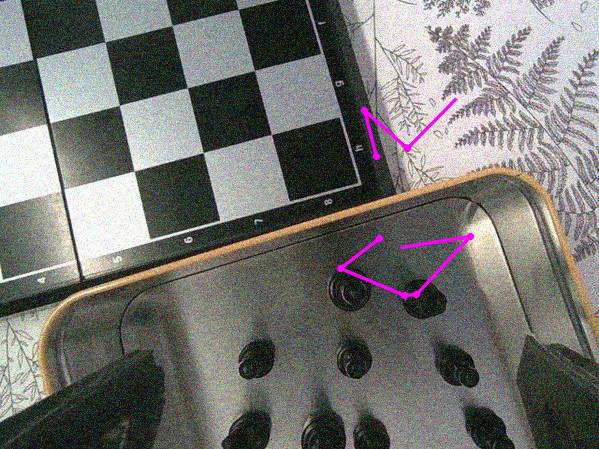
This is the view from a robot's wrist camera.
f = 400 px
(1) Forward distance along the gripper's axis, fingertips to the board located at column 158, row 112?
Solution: approx. 11.2 cm
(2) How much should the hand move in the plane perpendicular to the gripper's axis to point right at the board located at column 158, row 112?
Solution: left 8.8 cm / up 4.1 cm
